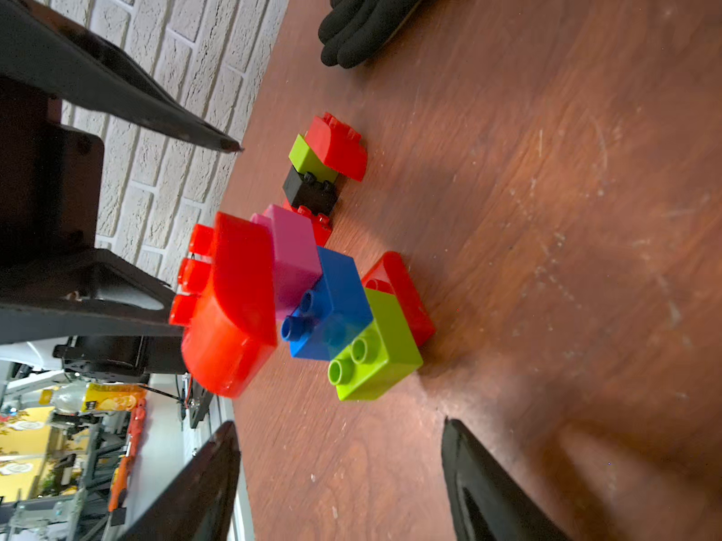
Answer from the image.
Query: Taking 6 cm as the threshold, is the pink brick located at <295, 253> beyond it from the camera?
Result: yes
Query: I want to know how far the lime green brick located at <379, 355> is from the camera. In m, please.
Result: 0.110 m
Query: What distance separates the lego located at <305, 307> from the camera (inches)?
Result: 4.5 in
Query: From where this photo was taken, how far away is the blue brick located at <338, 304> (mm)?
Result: 107 mm
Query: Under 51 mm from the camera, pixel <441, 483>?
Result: no
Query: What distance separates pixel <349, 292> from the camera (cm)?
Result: 11.5 cm
